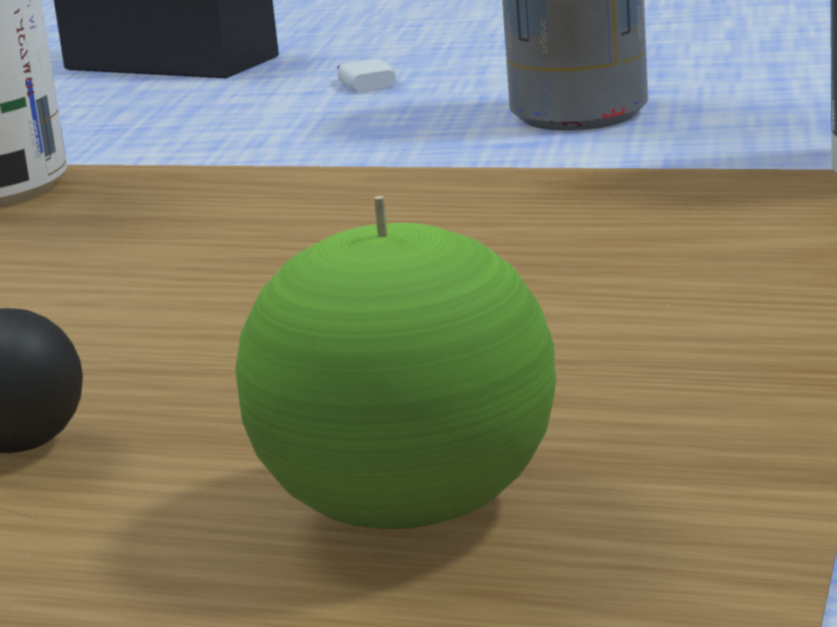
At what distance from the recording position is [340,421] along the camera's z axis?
44.2 cm

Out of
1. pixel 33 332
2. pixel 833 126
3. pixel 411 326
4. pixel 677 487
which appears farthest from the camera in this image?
pixel 833 126

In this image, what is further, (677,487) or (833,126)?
(833,126)

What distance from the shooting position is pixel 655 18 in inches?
41.07

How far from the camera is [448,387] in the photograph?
441 mm

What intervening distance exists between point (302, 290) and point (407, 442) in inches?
1.83

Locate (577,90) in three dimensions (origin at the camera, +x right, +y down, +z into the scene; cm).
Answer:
(7.1, -10.0, 82.4)

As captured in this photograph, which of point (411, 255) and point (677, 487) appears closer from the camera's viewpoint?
point (411, 255)

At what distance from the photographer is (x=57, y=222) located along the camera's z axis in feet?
2.508

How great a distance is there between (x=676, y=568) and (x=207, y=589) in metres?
0.116

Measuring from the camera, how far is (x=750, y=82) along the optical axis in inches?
35.12

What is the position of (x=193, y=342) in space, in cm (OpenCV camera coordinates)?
(-7.5, 1.0, 62.1)

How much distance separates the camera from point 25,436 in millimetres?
533

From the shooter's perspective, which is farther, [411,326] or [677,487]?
[677,487]

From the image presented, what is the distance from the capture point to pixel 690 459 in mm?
506

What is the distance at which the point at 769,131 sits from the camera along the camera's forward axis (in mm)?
810

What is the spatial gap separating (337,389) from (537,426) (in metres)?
0.055

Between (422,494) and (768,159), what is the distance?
0.366m

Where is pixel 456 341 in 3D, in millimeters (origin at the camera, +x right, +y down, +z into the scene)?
(9, 7, 443)

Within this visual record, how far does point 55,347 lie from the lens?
53.4 cm

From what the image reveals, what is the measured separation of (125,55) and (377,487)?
62.0cm

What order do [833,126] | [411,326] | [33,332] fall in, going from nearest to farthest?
1. [411,326]
2. [33,332]
3. [833,126]

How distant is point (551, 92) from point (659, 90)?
0.284ft
